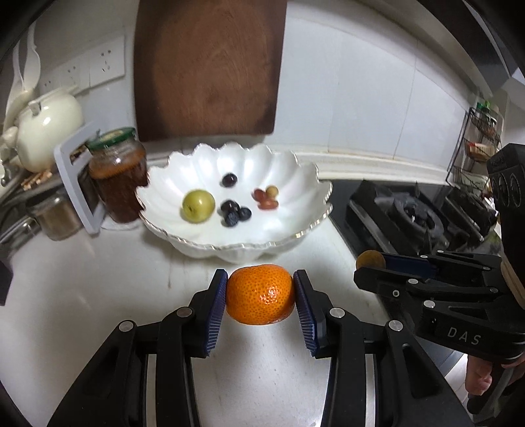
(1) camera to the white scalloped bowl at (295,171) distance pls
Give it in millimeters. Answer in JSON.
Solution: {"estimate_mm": 360}
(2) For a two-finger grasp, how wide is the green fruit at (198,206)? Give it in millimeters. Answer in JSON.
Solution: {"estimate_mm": 48}
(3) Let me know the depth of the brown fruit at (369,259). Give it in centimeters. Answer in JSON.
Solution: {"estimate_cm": 13.7}
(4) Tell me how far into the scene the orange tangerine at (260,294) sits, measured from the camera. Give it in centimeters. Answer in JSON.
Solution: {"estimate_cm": 10.7}
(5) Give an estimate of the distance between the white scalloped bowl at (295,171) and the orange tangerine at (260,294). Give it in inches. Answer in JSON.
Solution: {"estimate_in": 11.5}
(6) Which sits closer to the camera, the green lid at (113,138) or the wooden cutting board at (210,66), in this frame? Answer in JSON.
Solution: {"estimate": "green lid"}
